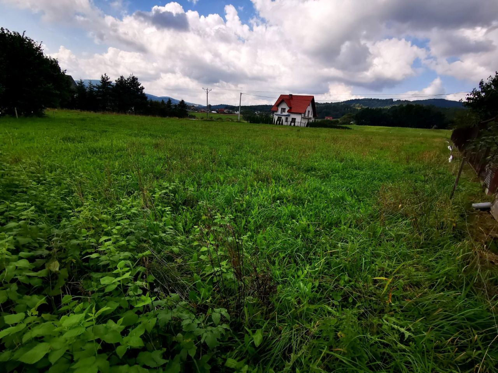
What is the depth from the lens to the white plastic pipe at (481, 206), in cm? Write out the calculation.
Edge pixels: (471, 206), (491, 204)
Physical size parallel to the image plane ≈ 33.7 cm
Size in pixels = sqrt((491 - 471)^2 + (206 - 204)^2) = 20 px
Focal length ≈ 210 px
Distance = focal length * physical size / size in pixels = 210 * 33.7 / 20 = 353.9 cm
